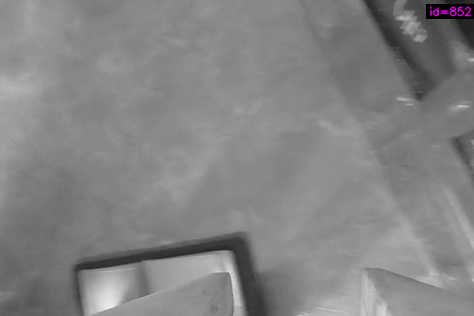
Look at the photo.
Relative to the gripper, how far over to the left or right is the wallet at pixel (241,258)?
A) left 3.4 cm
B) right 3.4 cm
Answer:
A
